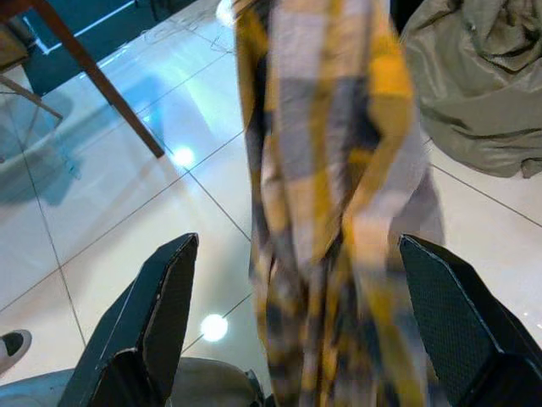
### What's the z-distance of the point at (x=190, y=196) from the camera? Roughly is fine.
1.26m

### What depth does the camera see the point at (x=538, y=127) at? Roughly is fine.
0.82m

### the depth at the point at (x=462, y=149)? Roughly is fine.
0.96m

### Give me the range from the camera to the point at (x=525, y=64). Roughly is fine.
0.76m

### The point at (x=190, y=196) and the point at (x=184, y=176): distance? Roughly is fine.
0.11m

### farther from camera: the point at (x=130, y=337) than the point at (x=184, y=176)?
no

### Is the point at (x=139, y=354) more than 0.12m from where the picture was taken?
no

